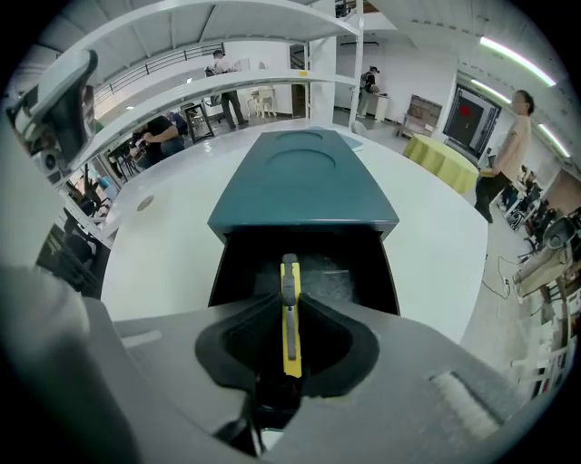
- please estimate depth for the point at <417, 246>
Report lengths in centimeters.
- 14.2 centimeters.
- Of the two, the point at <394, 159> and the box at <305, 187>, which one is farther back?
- The point at <394, 159>.
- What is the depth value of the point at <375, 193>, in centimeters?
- 10.6 centimeters.
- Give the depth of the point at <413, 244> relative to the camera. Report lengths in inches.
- 5.7 inches.
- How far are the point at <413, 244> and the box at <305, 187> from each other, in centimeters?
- 16.4 centimeters.
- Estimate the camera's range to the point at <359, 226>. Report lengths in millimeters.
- 90 millimeters.
